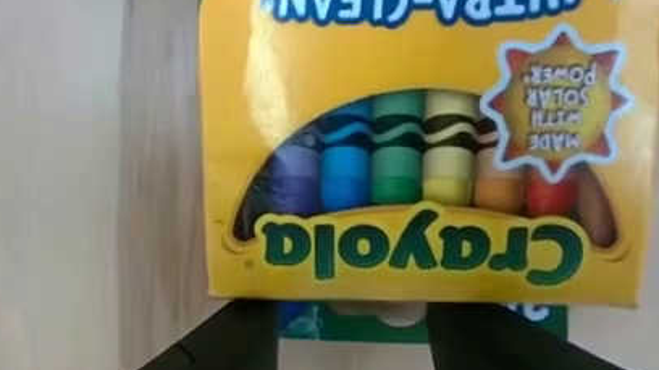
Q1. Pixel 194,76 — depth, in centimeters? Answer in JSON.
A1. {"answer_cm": 10.9}

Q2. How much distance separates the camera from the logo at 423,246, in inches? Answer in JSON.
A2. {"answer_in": 3.2}

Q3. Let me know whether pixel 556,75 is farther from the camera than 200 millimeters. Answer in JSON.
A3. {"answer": false}

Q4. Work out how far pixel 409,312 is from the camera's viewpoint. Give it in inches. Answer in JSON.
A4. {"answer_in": 3.9}

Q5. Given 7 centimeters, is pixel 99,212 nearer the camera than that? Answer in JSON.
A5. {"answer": false}

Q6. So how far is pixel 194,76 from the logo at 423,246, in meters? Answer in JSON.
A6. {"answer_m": 0.060}

